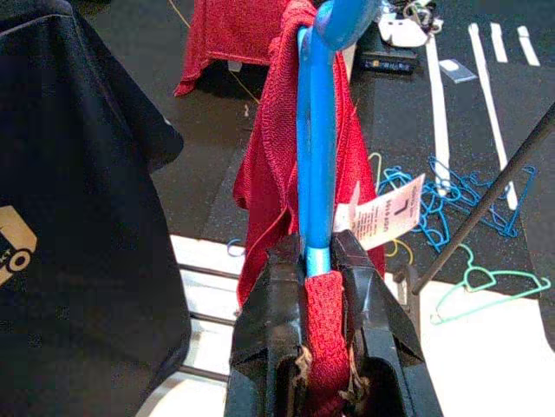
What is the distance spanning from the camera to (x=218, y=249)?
0.933m

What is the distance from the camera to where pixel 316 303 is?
0.249ft

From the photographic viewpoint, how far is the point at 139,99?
0.358m

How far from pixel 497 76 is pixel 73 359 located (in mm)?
1534

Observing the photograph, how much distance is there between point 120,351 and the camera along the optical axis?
48.5cm

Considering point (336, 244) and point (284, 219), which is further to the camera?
point (284, 219)

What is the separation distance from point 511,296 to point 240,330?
39.00 inches

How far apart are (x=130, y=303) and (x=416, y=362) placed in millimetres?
466

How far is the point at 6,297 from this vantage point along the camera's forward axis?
31.9cm

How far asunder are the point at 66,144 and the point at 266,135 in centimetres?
26.7

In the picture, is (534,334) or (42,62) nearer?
(42,62)

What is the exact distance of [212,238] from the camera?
95.0cm

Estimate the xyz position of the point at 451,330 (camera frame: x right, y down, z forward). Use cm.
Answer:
(40.6, 29.6, 81.8)

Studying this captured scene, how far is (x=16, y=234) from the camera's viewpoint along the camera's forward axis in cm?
30.6

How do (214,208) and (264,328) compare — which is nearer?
(264,328)

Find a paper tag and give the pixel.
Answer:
(388, 217)

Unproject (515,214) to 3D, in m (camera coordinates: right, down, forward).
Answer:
(0.661, 0.027, 0.970)

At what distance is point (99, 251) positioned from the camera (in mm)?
386
